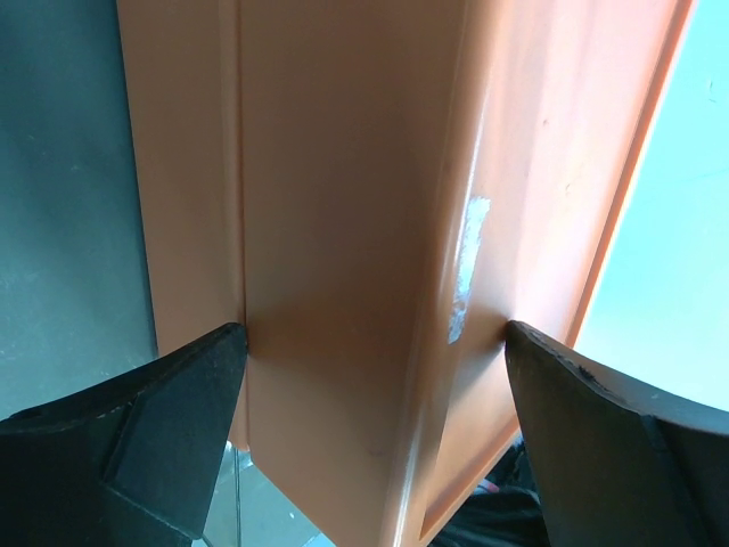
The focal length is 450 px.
Of point x=155, y=294 and point x=289, y=390, the more distant from the viewpoint is point x=155, y=294.
In the comparison between point x=449, y=385 and point x=300, y=501, the closer to the camera is point x=449, y=385.
From the viewpoint of this photo, the orange drawer box at x=342, y=228 is 107 mm away.
By my estimate, point x=142, y=300 is 200 mm from the camera.
Point x=693, y=258 appears at a camera distance of 612 mm.
Relative to the camera, point x=358, y=81 sits at a depth of 93 mm.
